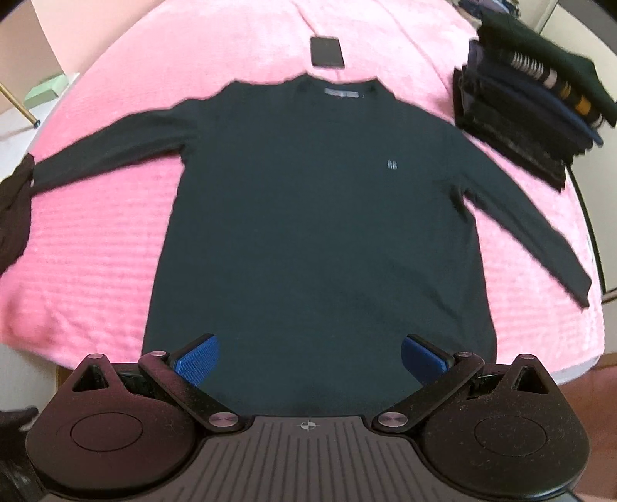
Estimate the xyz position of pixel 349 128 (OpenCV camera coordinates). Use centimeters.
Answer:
(8.1, -24.7, 47.6)

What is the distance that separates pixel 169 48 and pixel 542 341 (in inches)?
44.03

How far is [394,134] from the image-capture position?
1.583ft

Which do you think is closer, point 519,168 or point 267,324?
point 267,324

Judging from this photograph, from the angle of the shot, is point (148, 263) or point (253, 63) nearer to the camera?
point (148, 263)

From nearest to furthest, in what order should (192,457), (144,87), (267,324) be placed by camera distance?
(192,457) → (267,324) → (144,87)

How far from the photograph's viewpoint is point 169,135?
0.45m

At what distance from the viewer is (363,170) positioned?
44.7cm

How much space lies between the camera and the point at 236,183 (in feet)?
1.39

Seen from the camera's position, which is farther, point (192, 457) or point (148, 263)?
point (148, 263)

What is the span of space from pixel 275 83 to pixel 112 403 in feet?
2.00

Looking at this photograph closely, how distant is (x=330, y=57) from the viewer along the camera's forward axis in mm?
560

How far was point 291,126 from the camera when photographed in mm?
467

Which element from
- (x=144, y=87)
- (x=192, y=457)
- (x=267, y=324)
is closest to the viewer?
(x=192, y=457)

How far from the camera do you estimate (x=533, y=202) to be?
47.5 centimetres

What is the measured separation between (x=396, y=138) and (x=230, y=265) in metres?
0.37

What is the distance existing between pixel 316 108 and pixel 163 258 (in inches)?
14.87

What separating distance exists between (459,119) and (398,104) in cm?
16.1

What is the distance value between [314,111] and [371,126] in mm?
111

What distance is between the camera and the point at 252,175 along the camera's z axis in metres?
0.43

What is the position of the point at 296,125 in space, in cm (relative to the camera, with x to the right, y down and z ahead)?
(-1.5, -24.7, 46.9)

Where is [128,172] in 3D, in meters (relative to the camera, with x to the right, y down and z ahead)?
(-0.315, -0.164, 0.425)

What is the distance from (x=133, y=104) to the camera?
1.580ft
